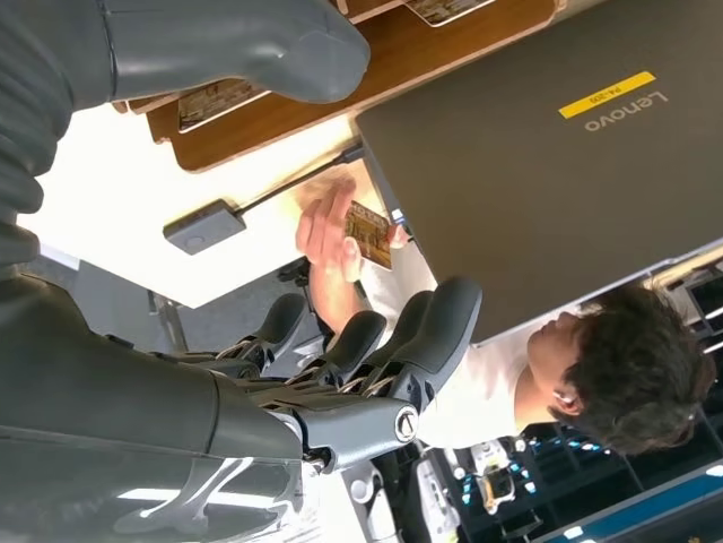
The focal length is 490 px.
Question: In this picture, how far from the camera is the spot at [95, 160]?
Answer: around 39.7 centimeters

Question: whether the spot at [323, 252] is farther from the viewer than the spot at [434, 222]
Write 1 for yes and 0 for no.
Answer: 1

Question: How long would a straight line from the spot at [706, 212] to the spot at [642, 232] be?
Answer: around 3.8 centimeters

